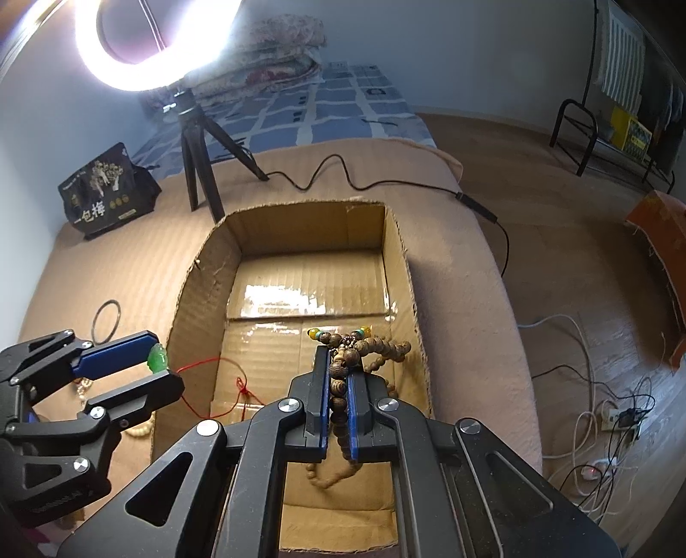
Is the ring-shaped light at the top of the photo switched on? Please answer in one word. Yes
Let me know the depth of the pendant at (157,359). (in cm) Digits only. 11.7
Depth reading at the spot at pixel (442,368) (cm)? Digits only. 20.4
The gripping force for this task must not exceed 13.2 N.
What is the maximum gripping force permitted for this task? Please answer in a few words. 13.2 N at most
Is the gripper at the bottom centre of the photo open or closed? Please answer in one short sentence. The gripper is closed on a strand of beads.
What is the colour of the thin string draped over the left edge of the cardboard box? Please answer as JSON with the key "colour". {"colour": "red"}
